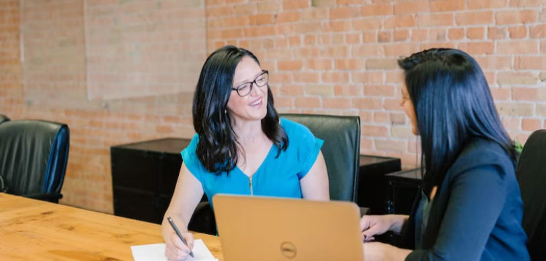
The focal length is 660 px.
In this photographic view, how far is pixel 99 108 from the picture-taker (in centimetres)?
521

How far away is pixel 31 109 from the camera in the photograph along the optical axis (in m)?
5.79

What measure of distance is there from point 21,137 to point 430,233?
2413 millimetres

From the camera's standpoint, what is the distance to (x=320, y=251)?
53.9 inches

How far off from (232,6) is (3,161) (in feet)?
5.58

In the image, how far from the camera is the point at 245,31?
415 centimetres

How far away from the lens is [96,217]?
234 centimetres

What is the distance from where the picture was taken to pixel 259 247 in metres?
1.43

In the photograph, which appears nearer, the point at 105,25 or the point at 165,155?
the point at 165,155

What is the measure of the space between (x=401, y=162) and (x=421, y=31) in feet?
2.30

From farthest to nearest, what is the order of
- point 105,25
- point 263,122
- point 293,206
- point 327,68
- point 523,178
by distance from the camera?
point 105,25, point 327,68, point 263,122, point 523,178, point 293,206

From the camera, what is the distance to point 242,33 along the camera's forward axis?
4.17m

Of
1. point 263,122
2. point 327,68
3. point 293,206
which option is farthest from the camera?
point 327,68

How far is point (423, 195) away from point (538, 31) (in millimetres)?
1644

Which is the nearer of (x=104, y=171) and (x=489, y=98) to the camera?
(x=489, y=98)

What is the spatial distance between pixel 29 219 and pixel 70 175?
131 inches

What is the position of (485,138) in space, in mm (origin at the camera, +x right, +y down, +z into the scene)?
(479, 19, 1478)

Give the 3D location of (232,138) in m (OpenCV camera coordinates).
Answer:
(-0.14, 0.03, 2.33)

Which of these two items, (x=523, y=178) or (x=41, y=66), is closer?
(x=523, y=178)

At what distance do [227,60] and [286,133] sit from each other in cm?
36

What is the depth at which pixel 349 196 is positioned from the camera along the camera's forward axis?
96.1 inches

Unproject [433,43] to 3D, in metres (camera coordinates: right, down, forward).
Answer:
(0.82, -0.44, 3.34)

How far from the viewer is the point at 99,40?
513cm
